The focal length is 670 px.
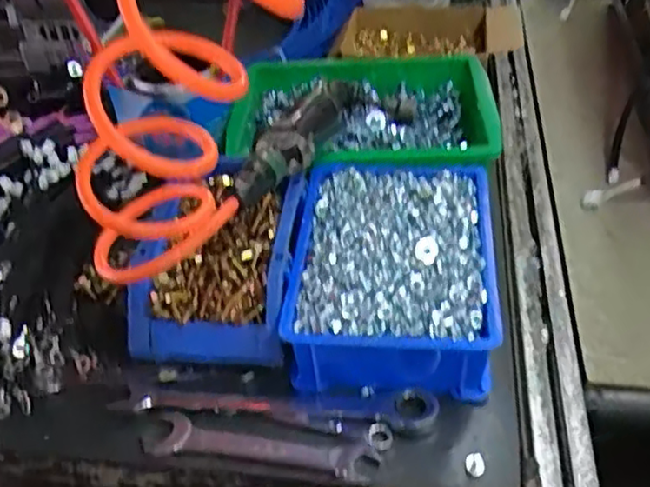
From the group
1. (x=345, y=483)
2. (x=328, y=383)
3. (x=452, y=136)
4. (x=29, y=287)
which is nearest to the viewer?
(x=345, y=483)

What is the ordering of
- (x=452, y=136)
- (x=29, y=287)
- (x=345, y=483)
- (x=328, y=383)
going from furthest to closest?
1. (x=452, y=136)
2. (x=29, y=287)
3. (x=328, y=383)
4. (x=345, y=483)

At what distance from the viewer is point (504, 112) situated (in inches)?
29.41

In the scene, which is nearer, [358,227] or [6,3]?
[358,227]

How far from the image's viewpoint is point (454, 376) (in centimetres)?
46.9

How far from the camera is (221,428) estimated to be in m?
0.47

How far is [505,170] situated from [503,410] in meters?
0.29

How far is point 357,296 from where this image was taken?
459mm

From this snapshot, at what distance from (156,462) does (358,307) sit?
0.17 m

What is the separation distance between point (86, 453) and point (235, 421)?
0.10 metres

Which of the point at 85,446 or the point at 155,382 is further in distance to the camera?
the point at 155,382

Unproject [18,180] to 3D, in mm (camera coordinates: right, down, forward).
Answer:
(-301, -62, 663)

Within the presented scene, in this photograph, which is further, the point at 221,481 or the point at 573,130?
the point at 573,130

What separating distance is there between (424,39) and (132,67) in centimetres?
39.4

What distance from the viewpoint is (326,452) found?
44.7 cm

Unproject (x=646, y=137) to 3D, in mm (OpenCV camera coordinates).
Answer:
(318, -104, 664)

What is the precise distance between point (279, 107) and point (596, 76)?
1.359 ft

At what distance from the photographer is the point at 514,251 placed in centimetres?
59.5

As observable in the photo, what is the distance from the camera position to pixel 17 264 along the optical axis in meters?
0.59

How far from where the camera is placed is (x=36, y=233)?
25.03 inches

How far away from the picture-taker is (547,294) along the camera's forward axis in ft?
1.83

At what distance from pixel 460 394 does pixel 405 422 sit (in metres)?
0.05

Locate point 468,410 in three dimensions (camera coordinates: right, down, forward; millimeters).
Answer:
(102, 118, 478)
